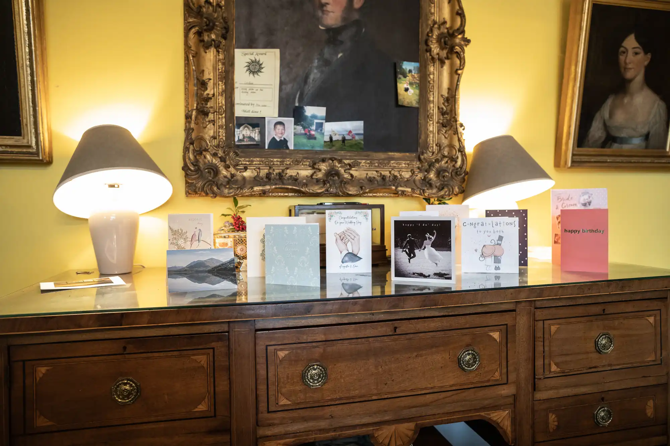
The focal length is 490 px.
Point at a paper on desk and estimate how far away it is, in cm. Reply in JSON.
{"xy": [82, 283], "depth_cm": 116.2}
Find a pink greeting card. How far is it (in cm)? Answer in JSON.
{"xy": [584, 240], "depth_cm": 130.8}
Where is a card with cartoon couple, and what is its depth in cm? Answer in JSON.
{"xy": [348, 241], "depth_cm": 127.9}
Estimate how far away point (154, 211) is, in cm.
146.5
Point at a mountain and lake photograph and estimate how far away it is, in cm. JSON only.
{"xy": [201, 270], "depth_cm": 109.9}
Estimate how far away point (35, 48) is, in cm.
134.3
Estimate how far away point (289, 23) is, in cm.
148.4
